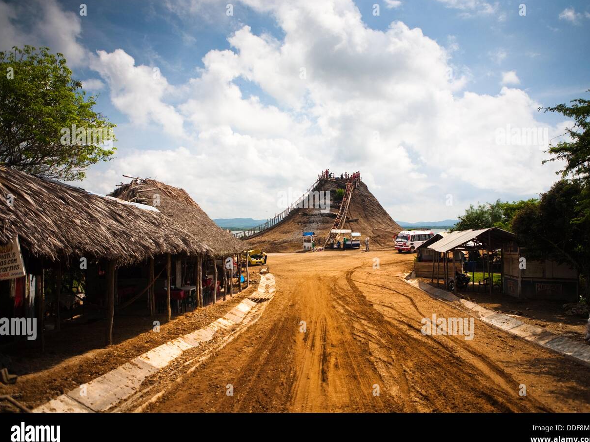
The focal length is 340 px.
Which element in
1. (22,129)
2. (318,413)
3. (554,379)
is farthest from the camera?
(22,129)

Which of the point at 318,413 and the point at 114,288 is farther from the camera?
the point at 114,288

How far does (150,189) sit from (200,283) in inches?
282

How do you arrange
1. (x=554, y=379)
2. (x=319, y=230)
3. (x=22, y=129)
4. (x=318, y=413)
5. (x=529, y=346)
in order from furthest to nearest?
(x=319, y=230) > (x=22, y=129) > (x=529, y=346) > (x=554, y=379) > (x=318, y=413)

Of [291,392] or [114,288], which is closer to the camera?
[291,392]

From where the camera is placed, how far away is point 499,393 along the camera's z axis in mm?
6529

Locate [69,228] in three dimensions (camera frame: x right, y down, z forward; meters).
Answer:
(-5.57, 0.18, 8.48)

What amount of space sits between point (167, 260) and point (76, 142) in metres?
11.2

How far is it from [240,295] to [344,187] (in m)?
58.0

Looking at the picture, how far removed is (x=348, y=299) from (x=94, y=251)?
11666 millimetres

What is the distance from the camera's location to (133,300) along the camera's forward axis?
1089cm

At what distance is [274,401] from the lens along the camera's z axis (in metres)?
6.47

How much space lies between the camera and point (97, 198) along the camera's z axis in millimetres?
11559

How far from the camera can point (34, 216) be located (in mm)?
7731

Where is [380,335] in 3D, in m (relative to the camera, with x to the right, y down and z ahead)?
(2.79, 3.73, 10.87)

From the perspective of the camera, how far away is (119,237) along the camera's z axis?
1007 cm

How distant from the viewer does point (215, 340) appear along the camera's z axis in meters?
11.0

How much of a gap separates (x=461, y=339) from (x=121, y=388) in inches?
370

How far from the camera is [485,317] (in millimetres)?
13170

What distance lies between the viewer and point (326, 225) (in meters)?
59.7

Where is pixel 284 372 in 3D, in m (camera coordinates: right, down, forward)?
(-0.25, 3.59, 7.96)

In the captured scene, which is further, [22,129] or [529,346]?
[22,129]

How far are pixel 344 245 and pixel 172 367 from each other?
39.6 meters
